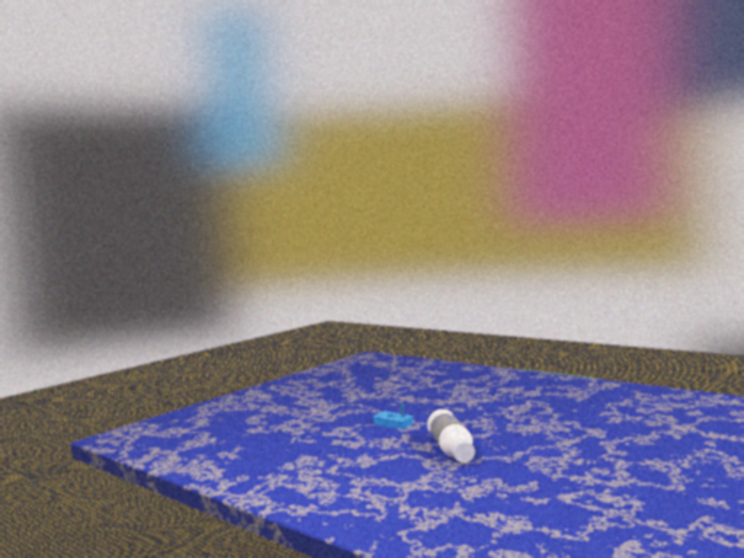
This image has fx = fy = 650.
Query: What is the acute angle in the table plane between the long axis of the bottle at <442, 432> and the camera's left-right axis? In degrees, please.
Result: 82
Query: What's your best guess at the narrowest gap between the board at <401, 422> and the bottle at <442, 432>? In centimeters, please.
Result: 6.8
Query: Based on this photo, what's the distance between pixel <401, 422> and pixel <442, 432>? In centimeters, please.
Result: 14.7
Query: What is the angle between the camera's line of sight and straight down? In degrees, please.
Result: 84
